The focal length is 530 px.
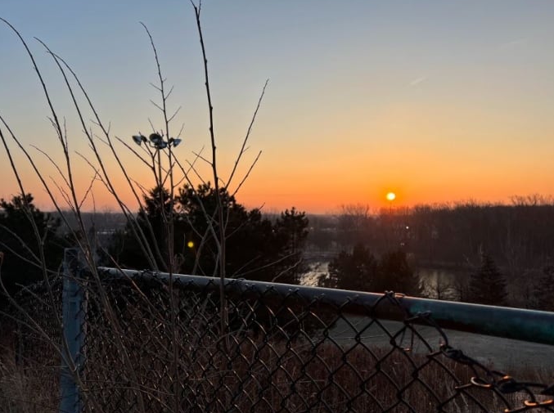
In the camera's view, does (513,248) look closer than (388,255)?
No

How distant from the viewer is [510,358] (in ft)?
28.6

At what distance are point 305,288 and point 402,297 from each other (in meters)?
0.38

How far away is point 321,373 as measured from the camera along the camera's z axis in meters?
5.93

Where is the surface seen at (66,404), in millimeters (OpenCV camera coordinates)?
(-972, 917, 2465)

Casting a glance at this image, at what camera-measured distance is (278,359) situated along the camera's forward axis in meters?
1.70

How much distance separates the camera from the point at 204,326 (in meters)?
2.13

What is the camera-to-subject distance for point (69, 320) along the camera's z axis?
252 centimetres

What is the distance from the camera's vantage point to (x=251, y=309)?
6.04ft

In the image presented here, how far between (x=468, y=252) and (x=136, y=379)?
202 ft

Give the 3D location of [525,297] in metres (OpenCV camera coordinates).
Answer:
(13.84, 5.06, 29.14)

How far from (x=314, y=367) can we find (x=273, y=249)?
6.25 metres

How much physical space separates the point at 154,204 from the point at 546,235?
5917 cm

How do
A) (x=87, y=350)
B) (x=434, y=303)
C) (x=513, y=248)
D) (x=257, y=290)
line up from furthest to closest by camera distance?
1. (x=513, y=248)
2. (x=87, y=350)
3. (x=257, y=290)
4. (x=434, y=303)

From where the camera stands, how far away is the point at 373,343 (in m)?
9.17

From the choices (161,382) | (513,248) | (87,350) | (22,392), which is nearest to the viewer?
(161,382)

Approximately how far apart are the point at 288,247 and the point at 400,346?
1162cm

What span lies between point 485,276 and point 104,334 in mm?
23771

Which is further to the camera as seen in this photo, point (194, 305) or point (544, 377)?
point (544, 377)

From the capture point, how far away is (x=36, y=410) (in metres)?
3.82

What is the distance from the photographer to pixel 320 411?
4621 millimetres

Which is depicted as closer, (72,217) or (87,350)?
(72,217)

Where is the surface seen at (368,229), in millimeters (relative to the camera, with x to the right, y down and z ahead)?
(12622, 3172, 72798)
